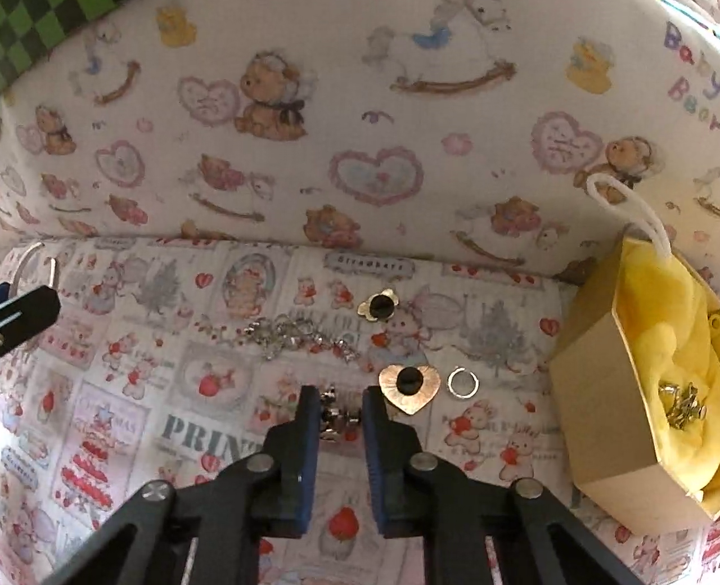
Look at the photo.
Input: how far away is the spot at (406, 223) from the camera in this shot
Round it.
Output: ~15 cm
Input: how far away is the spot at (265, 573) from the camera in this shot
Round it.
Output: ~9 cm
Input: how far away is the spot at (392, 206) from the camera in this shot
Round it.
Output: ~14 cm
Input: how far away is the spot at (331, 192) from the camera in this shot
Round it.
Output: ~14 cm
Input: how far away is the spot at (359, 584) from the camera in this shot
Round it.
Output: ~9 cm
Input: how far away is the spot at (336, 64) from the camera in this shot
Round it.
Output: ~9 cm
